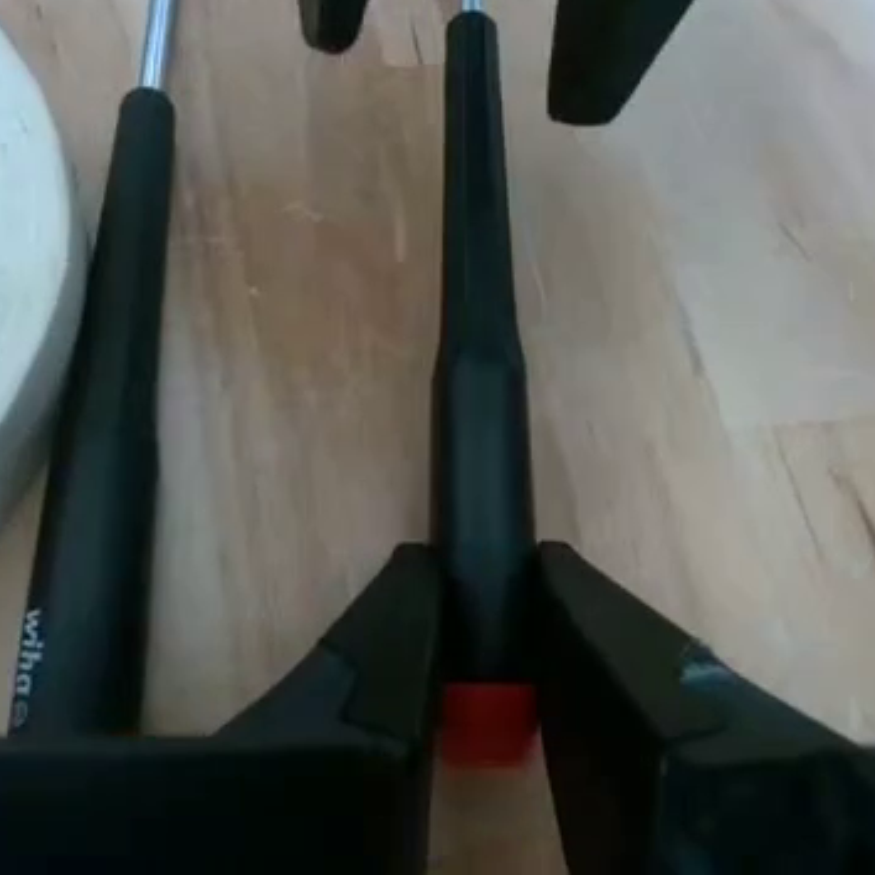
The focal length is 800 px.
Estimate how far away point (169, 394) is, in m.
0.11
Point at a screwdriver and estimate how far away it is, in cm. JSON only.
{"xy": [87, 611], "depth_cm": 9.1}
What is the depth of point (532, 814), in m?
0.10
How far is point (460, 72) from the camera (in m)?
0.13
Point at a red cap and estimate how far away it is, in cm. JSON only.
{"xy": [488, 710], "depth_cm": 9.4}
